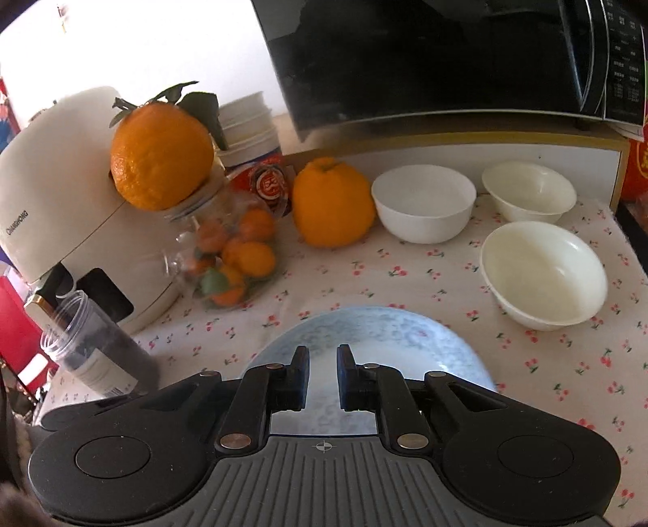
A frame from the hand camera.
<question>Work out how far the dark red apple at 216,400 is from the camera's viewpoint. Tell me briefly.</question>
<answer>The camera can't see the dark red apple from here.</answer>
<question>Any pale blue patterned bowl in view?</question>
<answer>Yes</answer>
